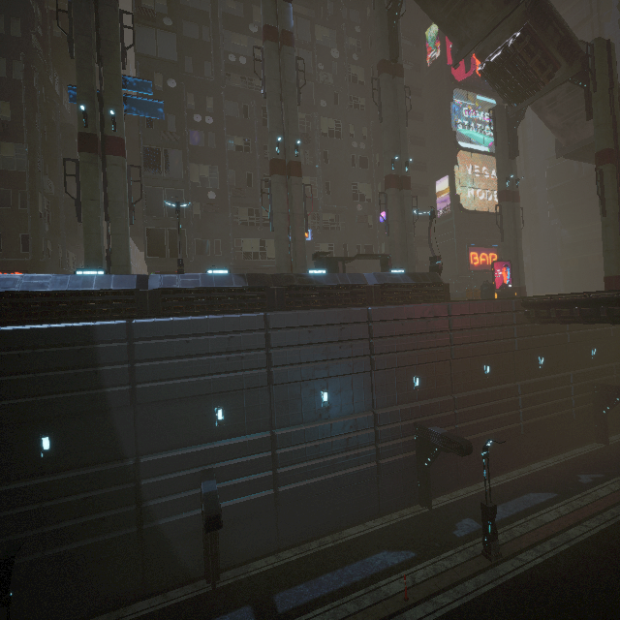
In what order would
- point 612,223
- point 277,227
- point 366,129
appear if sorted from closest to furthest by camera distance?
point 277,227, point 612,223, point 366,129

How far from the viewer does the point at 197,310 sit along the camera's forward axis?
14.9 metres

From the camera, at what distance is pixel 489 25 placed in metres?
22.9

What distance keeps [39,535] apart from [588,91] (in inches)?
1646

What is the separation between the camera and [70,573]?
489 inches

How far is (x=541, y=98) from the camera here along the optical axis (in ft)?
89.4

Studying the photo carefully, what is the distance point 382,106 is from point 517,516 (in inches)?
1135

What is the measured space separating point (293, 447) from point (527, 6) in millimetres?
33242

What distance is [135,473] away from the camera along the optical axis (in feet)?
43.5

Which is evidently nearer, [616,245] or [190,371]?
[190,371]

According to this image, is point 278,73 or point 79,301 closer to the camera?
point 79,301

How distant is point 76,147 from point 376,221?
87.9ft

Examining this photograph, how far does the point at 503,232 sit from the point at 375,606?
29.4 metres

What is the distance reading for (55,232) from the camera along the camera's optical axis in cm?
2427

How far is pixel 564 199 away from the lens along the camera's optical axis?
4975 cm

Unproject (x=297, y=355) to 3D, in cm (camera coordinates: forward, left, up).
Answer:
(1608, 63, -234)

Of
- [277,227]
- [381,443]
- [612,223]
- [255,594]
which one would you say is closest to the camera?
[255,594]

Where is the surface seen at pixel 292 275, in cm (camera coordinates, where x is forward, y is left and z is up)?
(1725, 100, 191)

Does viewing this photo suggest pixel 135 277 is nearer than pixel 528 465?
Yes

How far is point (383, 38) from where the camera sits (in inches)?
952

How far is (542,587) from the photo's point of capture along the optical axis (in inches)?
500

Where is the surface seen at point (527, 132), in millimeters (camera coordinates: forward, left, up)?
(57031, -40011, 32704)

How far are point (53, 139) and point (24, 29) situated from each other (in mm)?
6763
